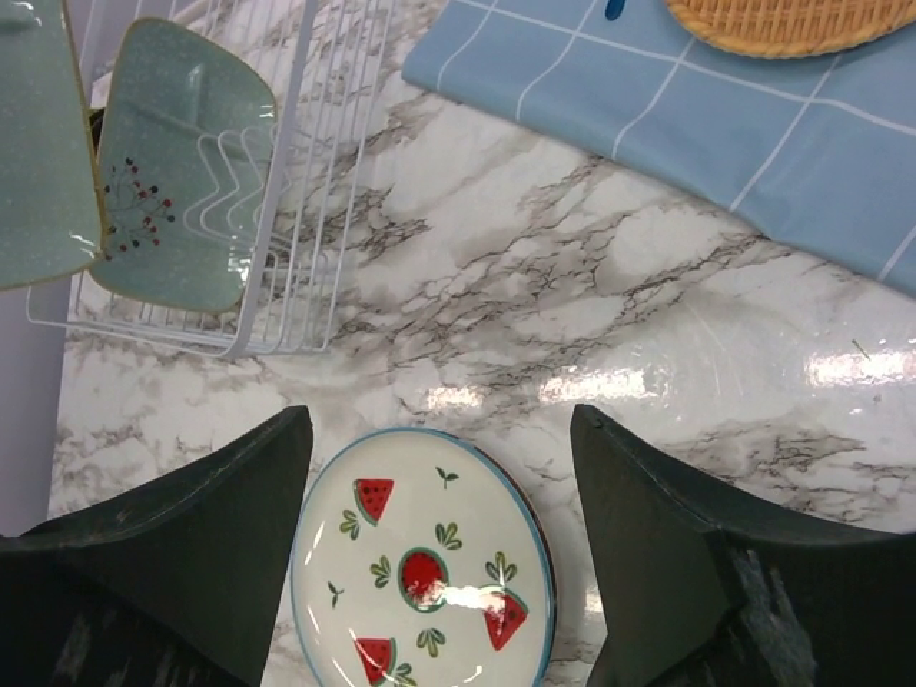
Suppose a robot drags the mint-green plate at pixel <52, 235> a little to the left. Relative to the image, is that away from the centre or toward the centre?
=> Away from the centre.
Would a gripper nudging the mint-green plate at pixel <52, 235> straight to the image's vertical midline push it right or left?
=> Right.
